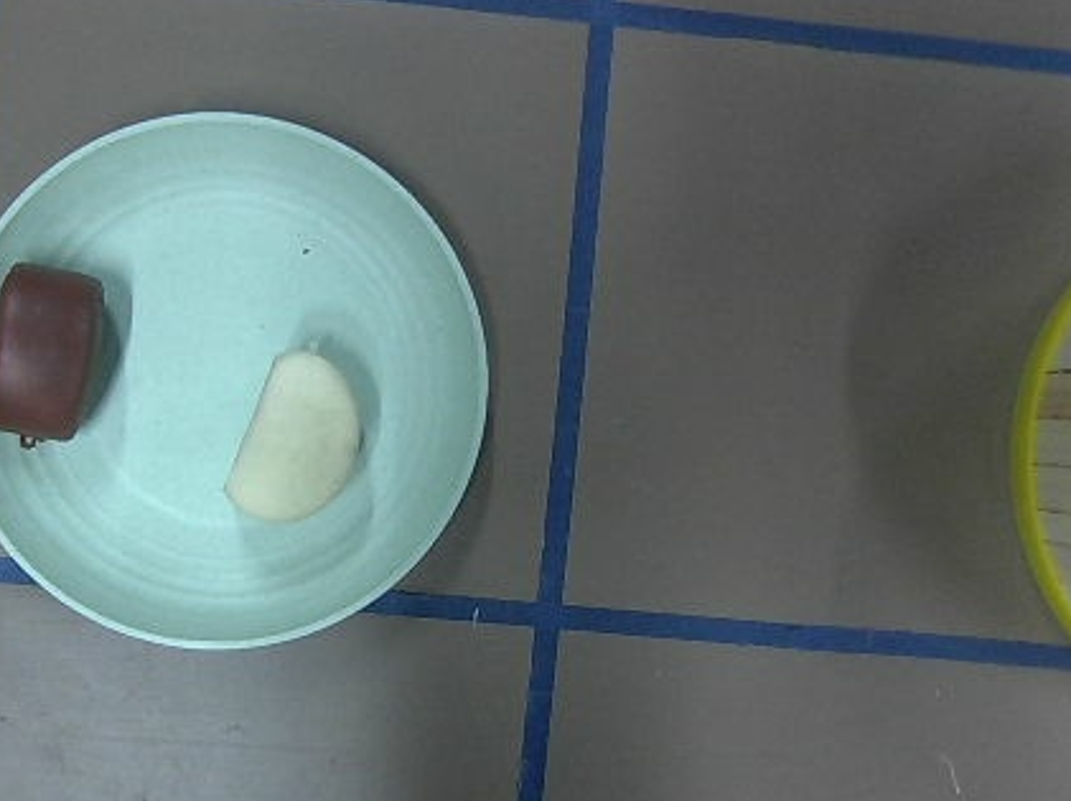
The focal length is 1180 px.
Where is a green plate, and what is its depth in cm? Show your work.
Pixel: (242, 240)
Edge pixels: (217, 113), (217, 647)
Apparent size = 647 - 113 = 534 px
Real size ~ 20.0 cm
Distance = focal length * real size / apparent size = 1180 * 20.0 / 534 = 44.2 cm
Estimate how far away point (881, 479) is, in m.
0.47
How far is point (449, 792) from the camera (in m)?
0.47
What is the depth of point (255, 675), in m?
0.47
